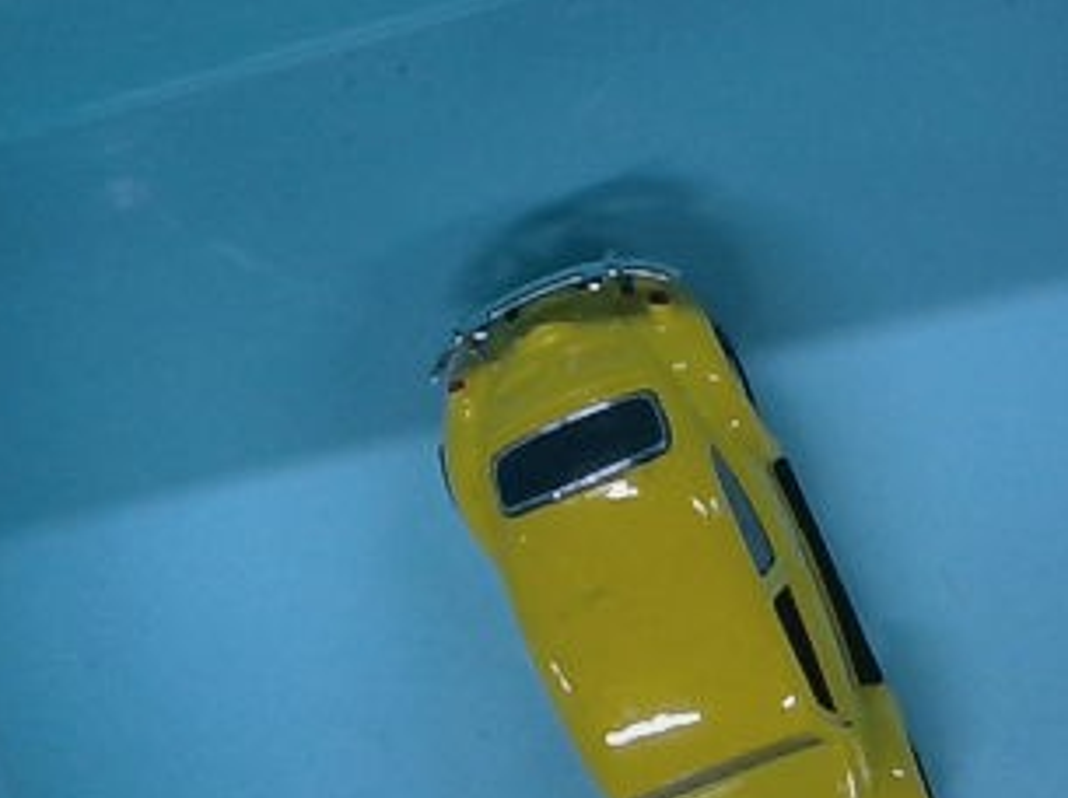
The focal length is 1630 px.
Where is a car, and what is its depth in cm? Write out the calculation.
Position in the image: (625, 488)
Edge pixels: (545, 680), (823, 548)
Size in the image = √((823 − 545)² + (680 − 548)²) = 308 px
Actual size ≈ 4.5 cm
Depth = focal length × actual size ÷ size in the image = 1630 × 4.5 ÷ 308 = 23.8 cm
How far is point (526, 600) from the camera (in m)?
0.227
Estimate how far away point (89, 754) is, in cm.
27.9
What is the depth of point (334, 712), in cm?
27.1
